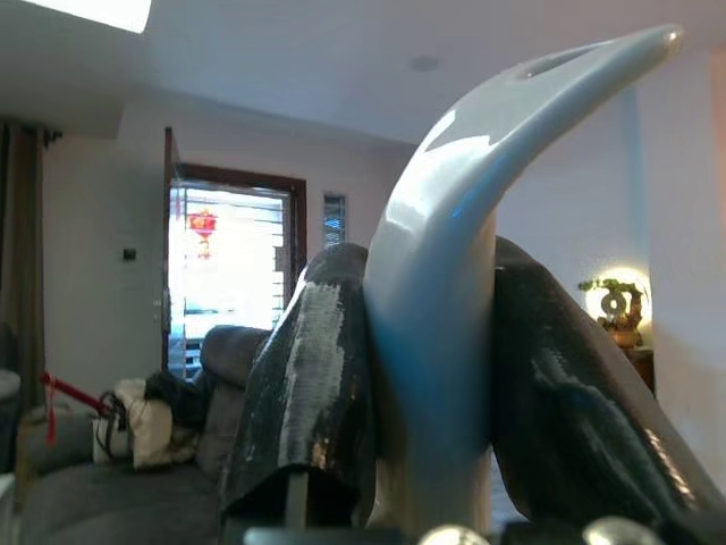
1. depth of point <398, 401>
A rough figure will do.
3 inches
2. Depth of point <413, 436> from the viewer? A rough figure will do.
3 inches
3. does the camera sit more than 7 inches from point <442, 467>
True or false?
False
